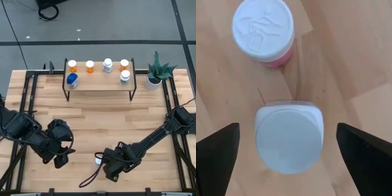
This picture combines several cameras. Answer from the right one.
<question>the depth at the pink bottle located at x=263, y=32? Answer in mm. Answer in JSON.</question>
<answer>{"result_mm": 105}</answer>
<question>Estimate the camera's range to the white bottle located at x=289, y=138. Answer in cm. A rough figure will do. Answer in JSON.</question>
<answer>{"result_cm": 10}</answer>
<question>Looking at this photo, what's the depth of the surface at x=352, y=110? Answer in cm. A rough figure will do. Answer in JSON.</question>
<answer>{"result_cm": 19}</answer>
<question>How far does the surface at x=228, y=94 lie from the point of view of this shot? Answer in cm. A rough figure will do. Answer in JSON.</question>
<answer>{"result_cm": 19}</answer>
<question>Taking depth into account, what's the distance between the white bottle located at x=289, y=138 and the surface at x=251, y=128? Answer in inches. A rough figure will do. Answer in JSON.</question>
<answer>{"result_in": 4}</answer>
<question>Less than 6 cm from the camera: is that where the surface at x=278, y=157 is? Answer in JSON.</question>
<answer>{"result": false}</answer>
